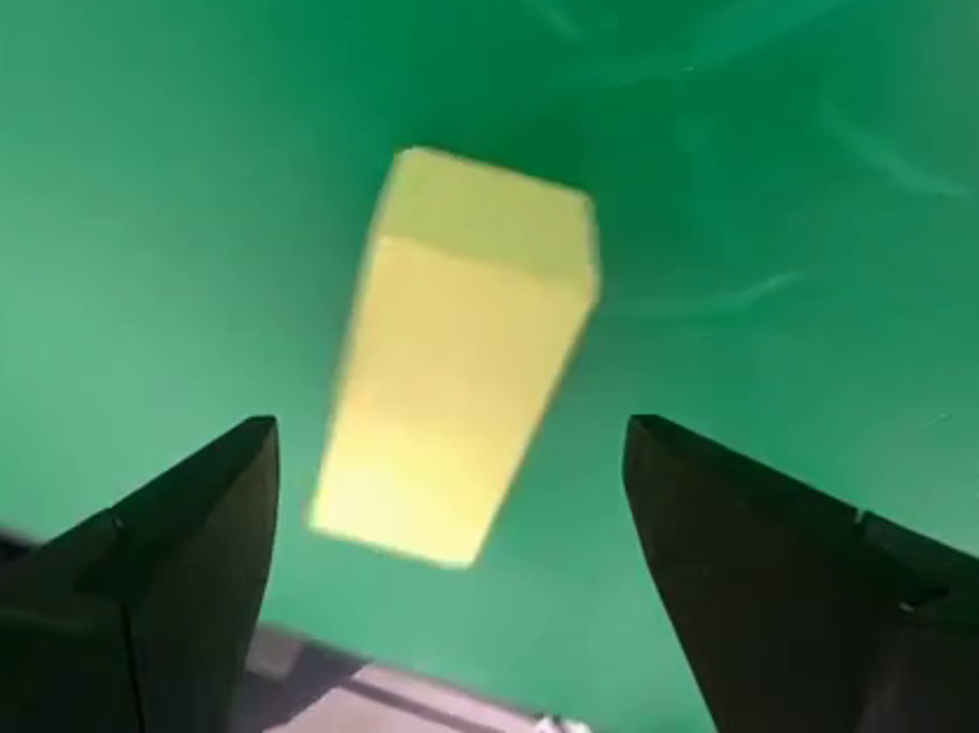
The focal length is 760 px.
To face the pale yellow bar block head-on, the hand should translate 1 mm to the right and 13 mm up.
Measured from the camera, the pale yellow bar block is 111 mm away.
